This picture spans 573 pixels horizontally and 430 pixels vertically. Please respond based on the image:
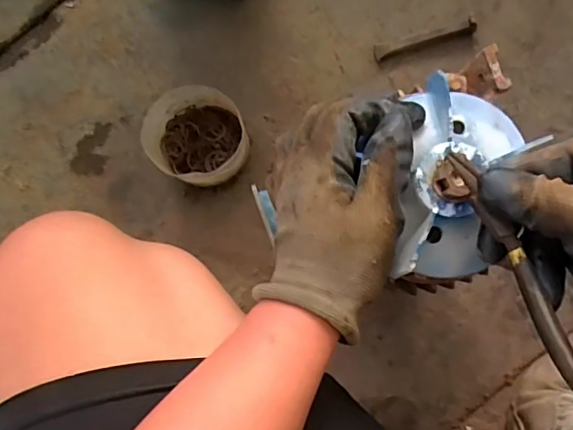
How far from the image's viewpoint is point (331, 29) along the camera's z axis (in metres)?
0.741

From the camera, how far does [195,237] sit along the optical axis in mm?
737

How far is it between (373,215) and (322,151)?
54 mm

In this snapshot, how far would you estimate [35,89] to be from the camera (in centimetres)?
73.9

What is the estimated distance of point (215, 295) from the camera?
39.0 centimetres

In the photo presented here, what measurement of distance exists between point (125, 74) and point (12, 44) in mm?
168

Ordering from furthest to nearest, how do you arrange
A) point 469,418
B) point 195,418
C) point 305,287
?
1. point 469,418
2. point 305,287
3. point 195,418

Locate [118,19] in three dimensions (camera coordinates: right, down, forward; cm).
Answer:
(-24.1, -28.0, 74.2)

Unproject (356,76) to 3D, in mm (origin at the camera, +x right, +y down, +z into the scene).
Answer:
(99, -195, 732)

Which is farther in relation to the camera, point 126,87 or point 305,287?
point 126,87

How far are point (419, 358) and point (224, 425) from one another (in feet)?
1.636

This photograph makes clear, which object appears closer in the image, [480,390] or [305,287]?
[305,287]

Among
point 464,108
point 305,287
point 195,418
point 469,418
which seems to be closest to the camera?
point 195,418

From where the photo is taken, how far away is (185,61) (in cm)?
74.1

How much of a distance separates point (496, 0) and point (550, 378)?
52.3 centimetres

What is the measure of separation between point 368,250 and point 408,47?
20.09 inches

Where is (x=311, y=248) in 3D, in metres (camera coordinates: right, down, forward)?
(0.015, 0.020, 0.312)

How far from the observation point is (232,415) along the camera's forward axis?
272mm

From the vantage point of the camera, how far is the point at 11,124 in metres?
0.742

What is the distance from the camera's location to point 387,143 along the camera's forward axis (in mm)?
317

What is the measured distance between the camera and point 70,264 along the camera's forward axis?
0.354 m

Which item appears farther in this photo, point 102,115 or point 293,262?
point 102,115

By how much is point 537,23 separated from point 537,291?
1.970 ft
